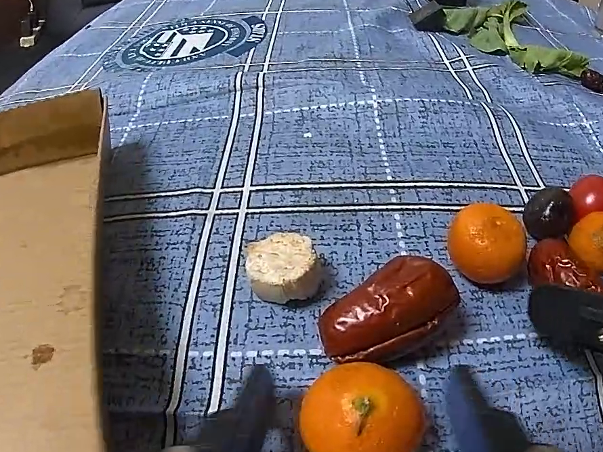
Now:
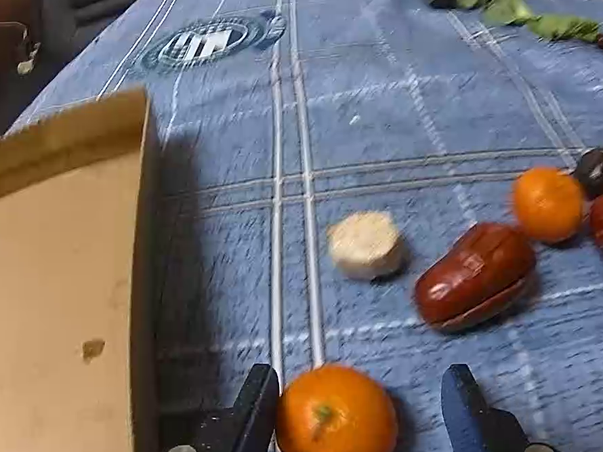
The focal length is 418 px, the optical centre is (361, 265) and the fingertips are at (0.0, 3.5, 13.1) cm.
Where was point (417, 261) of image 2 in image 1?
[337, 288]
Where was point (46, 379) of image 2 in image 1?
out of view
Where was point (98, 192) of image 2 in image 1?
[46, 194]
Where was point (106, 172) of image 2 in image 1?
[55, 174]
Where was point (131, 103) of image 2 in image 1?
[83, 106]
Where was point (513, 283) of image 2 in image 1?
[425, 323]
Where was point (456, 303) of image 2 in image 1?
[359, 337]
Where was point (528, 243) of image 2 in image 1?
[455, 282]
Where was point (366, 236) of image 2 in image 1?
[283, 258]
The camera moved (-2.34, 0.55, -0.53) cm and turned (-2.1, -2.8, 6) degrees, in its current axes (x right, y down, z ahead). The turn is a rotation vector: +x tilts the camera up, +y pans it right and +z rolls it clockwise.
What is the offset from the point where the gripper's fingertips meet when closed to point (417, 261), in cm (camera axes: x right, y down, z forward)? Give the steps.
Same point in image 1: (337, 288)
Lens distortion: small
Corrected for the turn = (337, 288) rotated by (2.1, 2.8, -6) degrees = (359, 274)
Shift in x = 359 - 417 = -58 px
Pixels from centre = 359 - 361 = -2 px
Depth = (focal length * move right - pixels from centre * move ahead) / shift = (418 * (-2.34) - (-2) * (-0.53)) / (-58) = (-978.12 - 1.06) / (-58) = -979.18 / (-58) = 16.9 cm
Right of the camera = (x - centre x) * depth / focal length = (417 - 361) * 16.9 / 418 = 2.3 cm
Down from the camera = (y - centre y) * depth / focal length = (261 - 265) * 16.9 / 418 = -0.2 cm
From the fingertips = (right, down, depth) - fingertips = (2.3, -0.2, 16.9) - (0.0, 3.5, 13.1) = (2.3, -3.7, 3.8) cm
Between the fingers? no
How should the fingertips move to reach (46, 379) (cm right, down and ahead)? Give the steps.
Same point in image 1: out of view, so can't triangulate
Depth: about 12.8 cm
Right of the camera: about -12.7 cm
Down from the camera: about 4.6 cm
From the fingertips = (right, down, depth) - fingertips = (-12.7, 4.6, 12.8) - (0.0, 3.5, 13.1) = (-12.7, 1.1, -0.3) cm
Between the fingers? no
